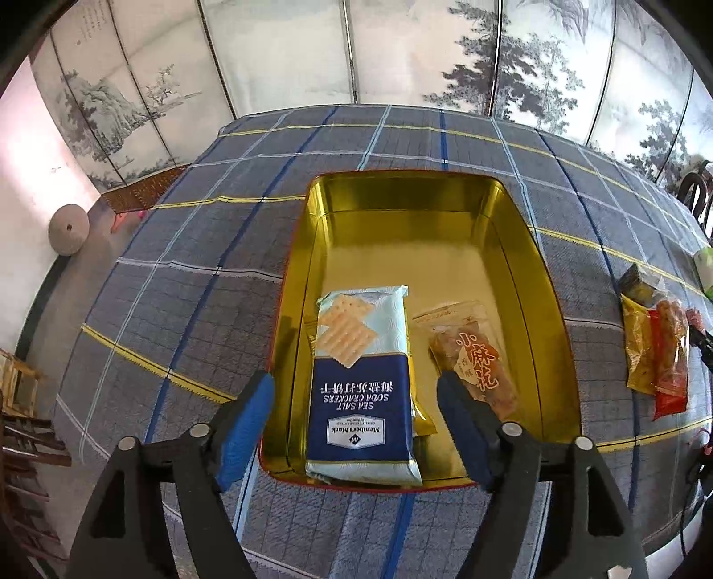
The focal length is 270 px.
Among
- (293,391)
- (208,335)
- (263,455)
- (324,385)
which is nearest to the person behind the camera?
(263,455)

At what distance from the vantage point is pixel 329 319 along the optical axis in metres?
0.169

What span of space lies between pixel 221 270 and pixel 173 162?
54.14 inches

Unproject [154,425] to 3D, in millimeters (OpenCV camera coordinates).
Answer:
(-167, 102, 166)

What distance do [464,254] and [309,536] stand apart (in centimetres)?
25.0

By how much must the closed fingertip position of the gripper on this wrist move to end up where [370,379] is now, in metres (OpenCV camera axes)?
(0.008, 0.006, 0.012)

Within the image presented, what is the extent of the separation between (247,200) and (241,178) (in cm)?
6.4

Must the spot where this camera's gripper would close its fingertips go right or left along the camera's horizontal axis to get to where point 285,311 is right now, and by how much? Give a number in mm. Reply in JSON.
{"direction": "left", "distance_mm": 42}

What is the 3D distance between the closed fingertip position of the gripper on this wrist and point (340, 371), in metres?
0.019

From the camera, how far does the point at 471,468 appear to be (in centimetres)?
6.9

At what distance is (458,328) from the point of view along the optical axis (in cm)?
17.3

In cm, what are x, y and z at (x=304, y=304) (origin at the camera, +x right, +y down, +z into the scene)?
(-3.8, 0.1, 20.3)

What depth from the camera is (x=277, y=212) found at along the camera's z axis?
0.278m

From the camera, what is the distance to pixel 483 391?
0.481 feet

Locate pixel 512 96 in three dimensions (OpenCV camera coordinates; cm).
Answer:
(54.1, -71.1, 62.9)

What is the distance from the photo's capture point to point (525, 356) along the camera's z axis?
173 mm

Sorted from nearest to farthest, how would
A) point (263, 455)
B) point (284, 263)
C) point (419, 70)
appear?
point (263, 455)
point (284, 263)
point (419, 70)

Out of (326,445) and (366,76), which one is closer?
(326,445)

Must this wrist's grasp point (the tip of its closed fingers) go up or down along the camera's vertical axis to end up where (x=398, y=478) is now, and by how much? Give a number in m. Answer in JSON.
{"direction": "down", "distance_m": 0.051}

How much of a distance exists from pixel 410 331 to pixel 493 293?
3.16 inches

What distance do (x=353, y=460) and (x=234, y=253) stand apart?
0.219 m

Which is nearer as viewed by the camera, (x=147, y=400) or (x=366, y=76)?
(x=147, y=400)

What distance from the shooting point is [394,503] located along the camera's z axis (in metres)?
0.135

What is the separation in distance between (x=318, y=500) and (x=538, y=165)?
1.563ft

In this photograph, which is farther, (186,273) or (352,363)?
(186,273)

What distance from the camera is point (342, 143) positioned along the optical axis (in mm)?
352

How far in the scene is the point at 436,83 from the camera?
26.95 inches
